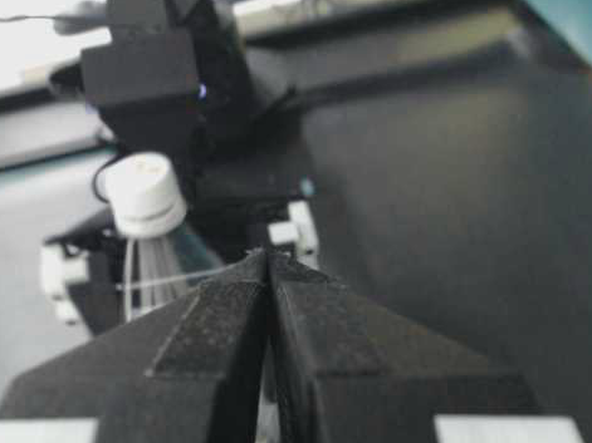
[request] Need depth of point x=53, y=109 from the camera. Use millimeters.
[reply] 775 mm
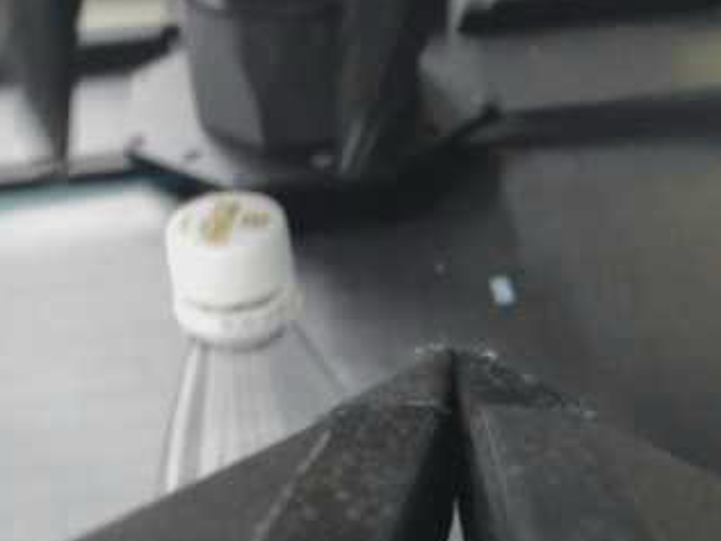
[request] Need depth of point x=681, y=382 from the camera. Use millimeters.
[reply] 546 mm
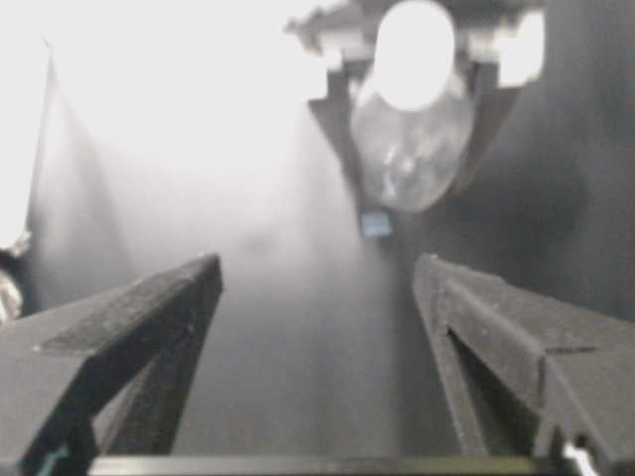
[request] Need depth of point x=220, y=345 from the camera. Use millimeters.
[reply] 446 mm
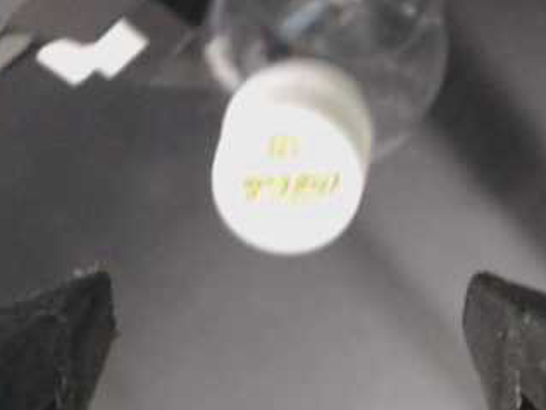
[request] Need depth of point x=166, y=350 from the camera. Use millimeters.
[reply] 473 mm
